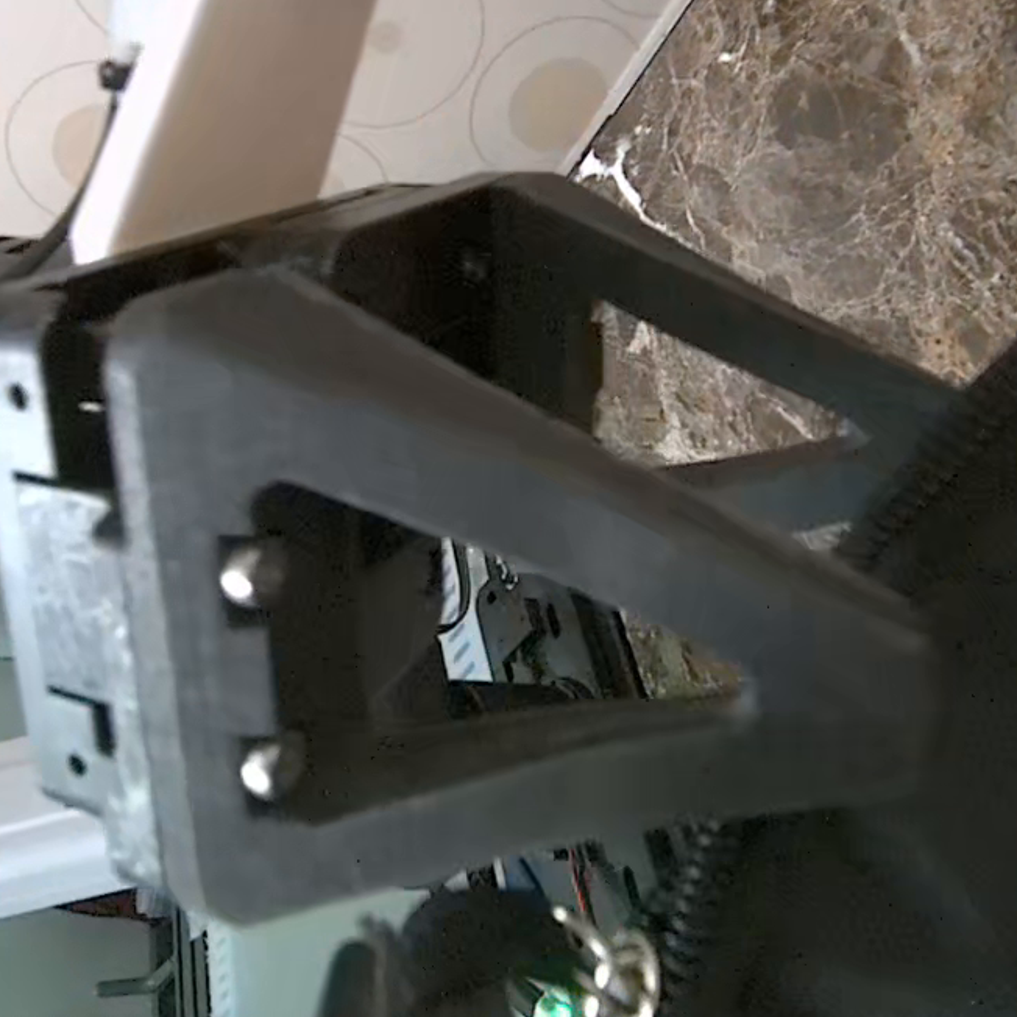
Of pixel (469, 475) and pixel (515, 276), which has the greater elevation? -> pixel (469, 475)
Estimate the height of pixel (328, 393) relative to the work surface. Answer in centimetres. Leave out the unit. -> 26.8
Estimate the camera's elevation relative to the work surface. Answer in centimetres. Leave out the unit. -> 31.0
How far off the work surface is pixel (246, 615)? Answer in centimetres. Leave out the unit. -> 26.9
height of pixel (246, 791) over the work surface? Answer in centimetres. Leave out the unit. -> 26.4
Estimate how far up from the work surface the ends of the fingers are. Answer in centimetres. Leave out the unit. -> 25.5
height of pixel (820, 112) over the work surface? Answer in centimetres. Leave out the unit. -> 0.0
